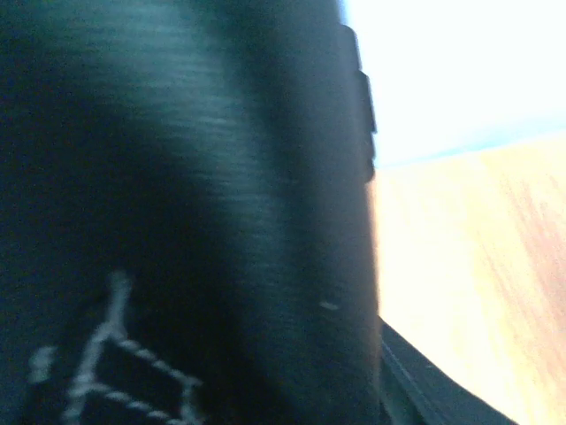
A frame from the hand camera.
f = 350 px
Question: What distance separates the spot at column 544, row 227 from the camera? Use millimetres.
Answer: Estimated at 454 millimetres.

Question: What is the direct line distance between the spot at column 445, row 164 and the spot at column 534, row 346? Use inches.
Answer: 12.8 inches or so.

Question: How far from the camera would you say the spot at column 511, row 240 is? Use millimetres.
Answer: Somewhere near 458 millimetres.

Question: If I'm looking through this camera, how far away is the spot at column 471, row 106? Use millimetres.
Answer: Depth: 625 millimetres.

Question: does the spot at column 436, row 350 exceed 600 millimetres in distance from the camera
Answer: no

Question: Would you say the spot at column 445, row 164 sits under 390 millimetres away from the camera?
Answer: no

